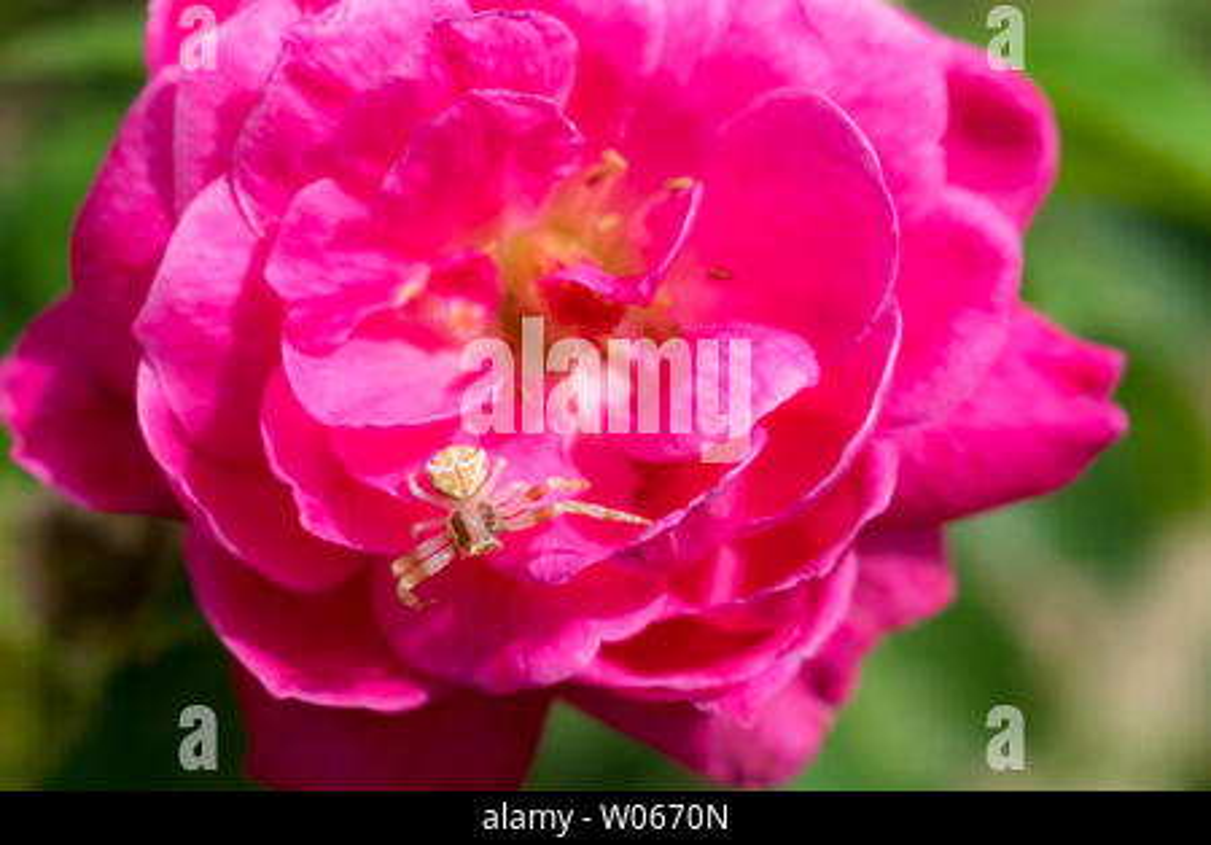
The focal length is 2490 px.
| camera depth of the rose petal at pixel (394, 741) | 14.4 cm |
